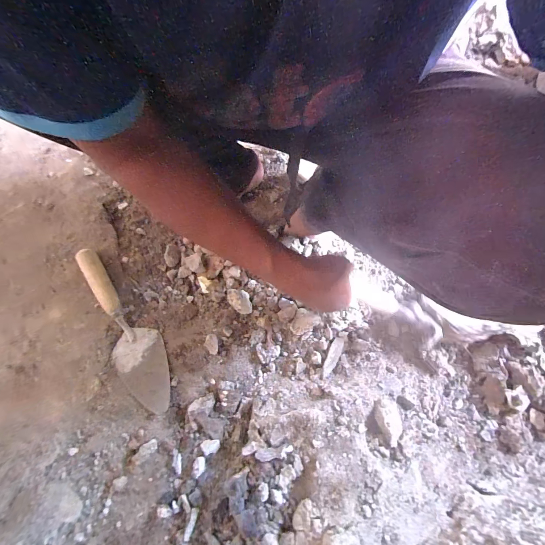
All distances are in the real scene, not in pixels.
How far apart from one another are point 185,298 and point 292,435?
29.1cm

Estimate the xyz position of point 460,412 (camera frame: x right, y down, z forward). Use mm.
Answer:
(325, 241, 503)

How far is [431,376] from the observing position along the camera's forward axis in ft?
1.701

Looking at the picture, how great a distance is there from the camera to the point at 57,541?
0.382 m

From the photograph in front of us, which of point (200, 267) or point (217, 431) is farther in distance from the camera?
point (200, 267)

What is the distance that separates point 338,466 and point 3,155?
0.866 meters

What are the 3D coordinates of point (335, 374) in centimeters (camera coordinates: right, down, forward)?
(10.7, 17.2, 49.2)

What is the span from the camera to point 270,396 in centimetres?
46.7

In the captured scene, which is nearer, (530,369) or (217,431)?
(217,431)

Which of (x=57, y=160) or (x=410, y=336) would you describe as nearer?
(x=410, y=336)

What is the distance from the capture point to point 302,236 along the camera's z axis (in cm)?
57.4

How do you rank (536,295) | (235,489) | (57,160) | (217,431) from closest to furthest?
1. (536,295)
2. (235,489)
3. (217,431)
4. (57,160)

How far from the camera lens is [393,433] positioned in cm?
42.5

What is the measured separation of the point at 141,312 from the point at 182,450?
9.47 inches

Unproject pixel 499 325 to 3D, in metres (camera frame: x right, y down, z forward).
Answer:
(0.374, 0.087, 0.476)

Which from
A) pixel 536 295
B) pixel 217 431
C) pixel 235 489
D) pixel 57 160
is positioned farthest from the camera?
pixel 57 160

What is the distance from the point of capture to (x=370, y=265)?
592mm

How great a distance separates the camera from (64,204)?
0.568 metres

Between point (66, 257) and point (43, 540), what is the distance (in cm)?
41.0

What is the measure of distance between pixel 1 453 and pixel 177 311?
305 mm

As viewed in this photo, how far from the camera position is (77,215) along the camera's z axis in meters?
0.554

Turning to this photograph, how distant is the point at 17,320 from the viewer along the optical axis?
0.490 meters

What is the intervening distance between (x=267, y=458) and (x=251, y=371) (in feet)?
0.447
